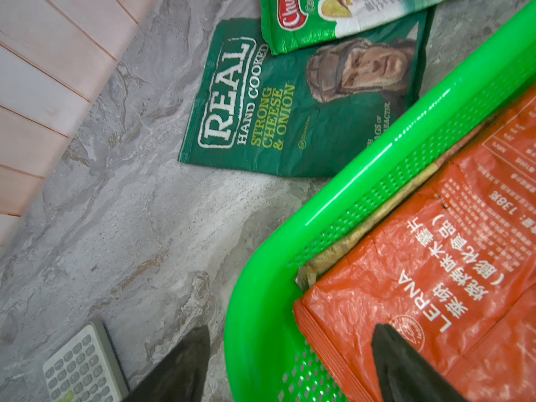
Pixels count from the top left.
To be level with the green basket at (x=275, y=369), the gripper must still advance 22 millimetres.
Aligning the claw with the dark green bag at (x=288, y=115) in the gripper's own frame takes 3 millimetres to the left and 59 millimetres up.
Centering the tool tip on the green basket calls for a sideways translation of 10 millimetres to the left.
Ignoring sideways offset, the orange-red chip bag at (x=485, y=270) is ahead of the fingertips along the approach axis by 61 millimetres.
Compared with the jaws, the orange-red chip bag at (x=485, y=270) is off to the right.
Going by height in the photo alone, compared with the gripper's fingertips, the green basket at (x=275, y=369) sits lower.
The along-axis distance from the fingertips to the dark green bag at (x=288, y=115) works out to 201 millimetres.
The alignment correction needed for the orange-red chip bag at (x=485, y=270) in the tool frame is 138 millimetres to the right and 22 millimetres down.
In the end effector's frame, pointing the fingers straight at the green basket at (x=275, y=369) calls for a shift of 10 millimetres to the left and 64 millimetres down.
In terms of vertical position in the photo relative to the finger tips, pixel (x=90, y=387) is further down.
